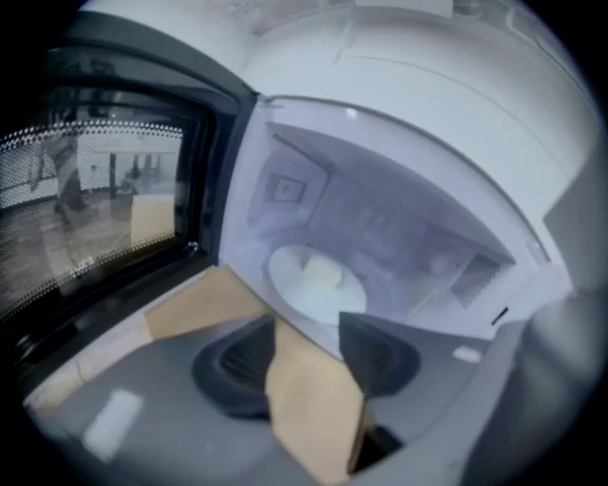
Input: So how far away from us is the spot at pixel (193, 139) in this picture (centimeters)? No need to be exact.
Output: 9 cm.
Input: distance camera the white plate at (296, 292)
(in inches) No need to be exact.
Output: 7 in.
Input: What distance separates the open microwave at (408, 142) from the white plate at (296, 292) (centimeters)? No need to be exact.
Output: 18 cm.
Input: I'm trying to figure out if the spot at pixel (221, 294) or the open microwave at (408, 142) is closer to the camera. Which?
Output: The open microwave at (408, 142).
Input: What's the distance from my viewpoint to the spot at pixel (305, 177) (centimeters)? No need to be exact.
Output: 31 cm.
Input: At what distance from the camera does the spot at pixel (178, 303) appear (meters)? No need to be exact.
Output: 0.14 m.
